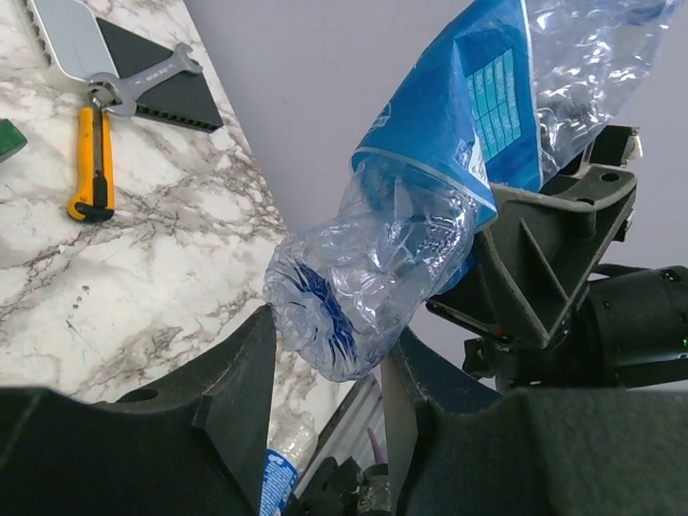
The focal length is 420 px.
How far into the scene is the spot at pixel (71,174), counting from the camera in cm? Maybe 37.7 centimetres.
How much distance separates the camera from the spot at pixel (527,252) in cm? Depth: 16.2 centimetres.
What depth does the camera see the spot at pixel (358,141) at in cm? The depth is 67.0 centimetres.
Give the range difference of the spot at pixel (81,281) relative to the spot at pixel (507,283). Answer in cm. 19.9 centimetres, approximately.
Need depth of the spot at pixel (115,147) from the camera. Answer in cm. Its depth is about 43.5 centimetres.
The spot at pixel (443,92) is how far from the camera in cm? 11.5 centimetres.
